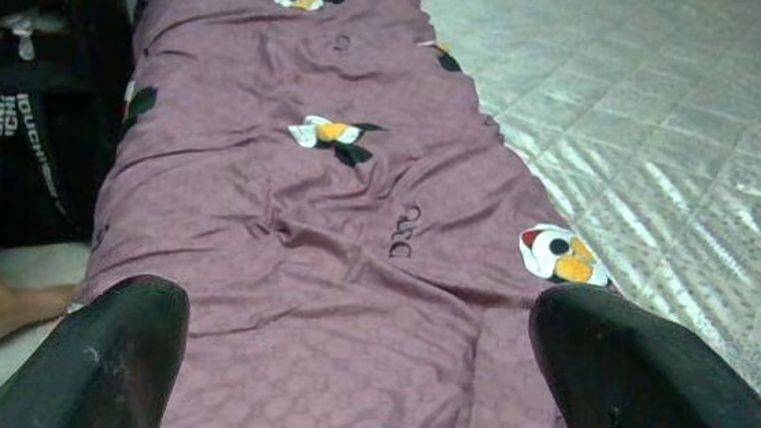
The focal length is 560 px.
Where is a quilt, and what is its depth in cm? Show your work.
Pixel: (336, 287)
Edges: (87, 272), (528, 272)
Apparent span = 528 - 87 = 441 px
Actual span ≈ 44.1 cm
Depth = focal length · actual span / apparent span = 560 · 44.1 / 441 = 56.0 cm
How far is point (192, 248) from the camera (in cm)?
56.4
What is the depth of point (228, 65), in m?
0.84
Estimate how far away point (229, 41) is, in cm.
88.5
